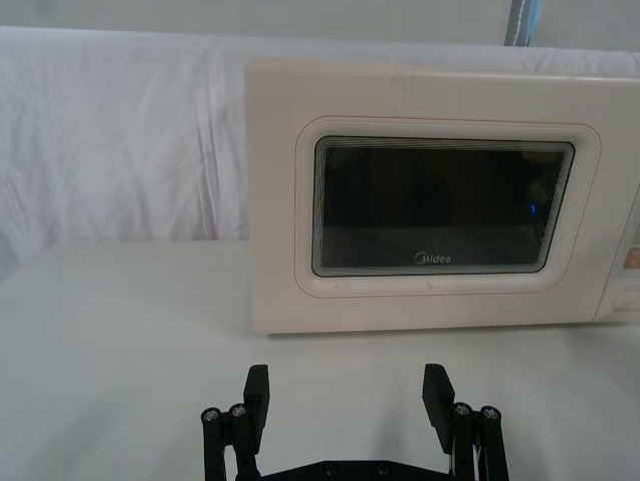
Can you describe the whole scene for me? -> A light-colored microwave with a dark window stands on a plain white surface, its right side cut off by the edge of the view. Behind it hangs a wrinkled white cloth with a grayish wall above. Two black gripper fingers reach in from the bottom.
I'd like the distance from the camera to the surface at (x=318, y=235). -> 13.5 in
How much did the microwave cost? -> The photo can't tell me that.
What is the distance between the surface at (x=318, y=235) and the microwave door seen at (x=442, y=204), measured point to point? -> 4.4 in
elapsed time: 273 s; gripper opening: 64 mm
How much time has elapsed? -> 273 s
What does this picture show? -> A pale Midea microwave sits on a white surface, with the black jaws of a gripper in the foreground.
